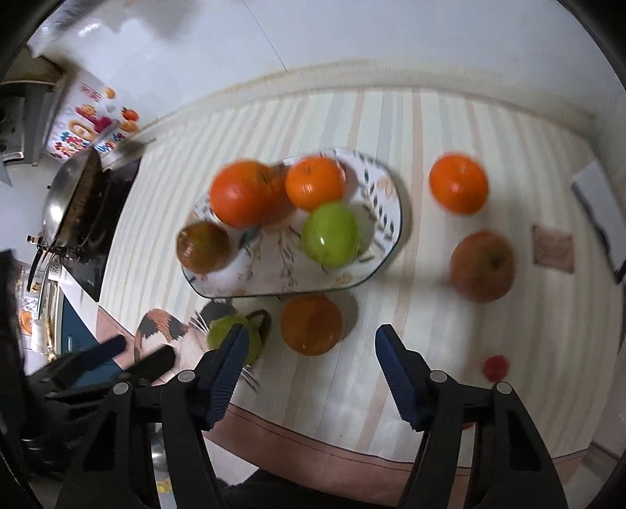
Where along the depth axis is the spot at <226, 319>, counting from the camera (mm)? A rough figure will do.
approx. 233 millimetres
Depth of the spot at <344, 81> from the viewer (mm)? A rough figure will do.
approx. 294 millimetres
Range to the spot at <222, 237> (mm)? A rough figure will do.
approx. 265 millimetres
